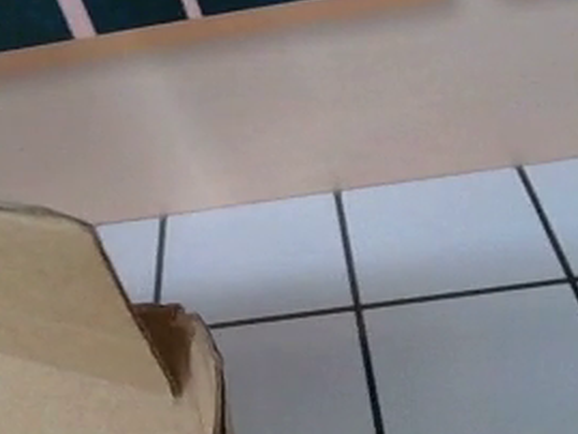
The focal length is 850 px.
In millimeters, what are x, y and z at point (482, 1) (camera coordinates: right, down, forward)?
(91, -102, 432)

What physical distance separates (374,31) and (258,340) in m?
0.162

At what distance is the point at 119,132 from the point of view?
45.7 centimetres

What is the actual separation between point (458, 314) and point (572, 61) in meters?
0.148

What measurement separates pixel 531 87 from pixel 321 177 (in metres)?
0.117

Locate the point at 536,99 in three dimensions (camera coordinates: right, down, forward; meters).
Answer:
(0.127, -0.059, 0.464)

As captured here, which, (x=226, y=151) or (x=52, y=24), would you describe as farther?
(x=226, y=151)

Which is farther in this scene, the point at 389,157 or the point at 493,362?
the point at 389,157

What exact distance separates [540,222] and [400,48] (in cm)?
11.2

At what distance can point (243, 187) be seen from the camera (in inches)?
19.00

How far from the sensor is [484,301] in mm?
403

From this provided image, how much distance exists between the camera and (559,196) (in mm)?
461

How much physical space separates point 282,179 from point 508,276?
0.136 m

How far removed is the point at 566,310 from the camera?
39.3 cm

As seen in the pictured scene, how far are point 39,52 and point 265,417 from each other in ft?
0.706

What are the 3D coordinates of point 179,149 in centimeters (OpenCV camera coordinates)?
(-6.0, -3.6, 46.5)

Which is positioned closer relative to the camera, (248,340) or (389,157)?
(248,340)

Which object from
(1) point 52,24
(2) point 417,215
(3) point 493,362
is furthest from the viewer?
(2) point 417,215

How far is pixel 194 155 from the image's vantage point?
46.9 centimetres

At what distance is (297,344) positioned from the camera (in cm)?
39.4

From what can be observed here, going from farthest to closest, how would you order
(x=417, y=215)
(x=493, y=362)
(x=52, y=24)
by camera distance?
(x=417, y=215), (x=52, y=24), (x=493, y=362)

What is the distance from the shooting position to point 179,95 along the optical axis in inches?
17.66

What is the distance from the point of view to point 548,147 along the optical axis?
0.481 m
